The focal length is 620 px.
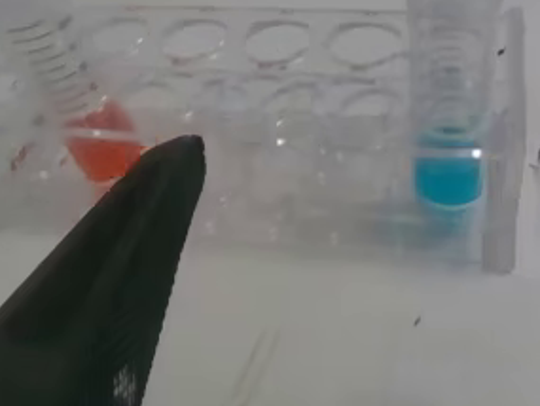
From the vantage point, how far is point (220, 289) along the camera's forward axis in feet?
0.88

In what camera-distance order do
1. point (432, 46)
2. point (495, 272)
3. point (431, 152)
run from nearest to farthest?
point (432, 46)
point (431, 152)
point (495, 272)

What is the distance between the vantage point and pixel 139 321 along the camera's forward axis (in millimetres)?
94

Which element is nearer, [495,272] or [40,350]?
[40,350]

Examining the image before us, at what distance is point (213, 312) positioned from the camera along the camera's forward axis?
0.26 metres

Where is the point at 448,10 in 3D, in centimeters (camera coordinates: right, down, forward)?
(5.4, -5.8, 17.9)

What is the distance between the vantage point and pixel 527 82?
1.034 ft

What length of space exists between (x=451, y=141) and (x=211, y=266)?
12.0 centimetres

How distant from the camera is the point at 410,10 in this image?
7.43 inches

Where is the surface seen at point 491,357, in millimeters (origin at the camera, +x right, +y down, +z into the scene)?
(84, 58, 223)

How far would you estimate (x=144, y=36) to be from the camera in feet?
0.91

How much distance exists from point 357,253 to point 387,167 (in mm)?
42

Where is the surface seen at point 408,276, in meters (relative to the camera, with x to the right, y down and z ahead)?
(0.058, 0.031, 0.253)

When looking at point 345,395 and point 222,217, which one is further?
point 222,217

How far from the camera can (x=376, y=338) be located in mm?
238

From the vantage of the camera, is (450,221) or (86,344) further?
(450,221)

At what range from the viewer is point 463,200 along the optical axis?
23.2cm

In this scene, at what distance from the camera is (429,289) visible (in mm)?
247

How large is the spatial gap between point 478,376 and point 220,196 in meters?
0.14

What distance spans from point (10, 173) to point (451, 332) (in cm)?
23.7

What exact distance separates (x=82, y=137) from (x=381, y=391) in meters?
0.15

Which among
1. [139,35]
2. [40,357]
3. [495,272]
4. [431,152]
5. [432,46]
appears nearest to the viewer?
[40,357]

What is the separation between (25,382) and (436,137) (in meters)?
0.17
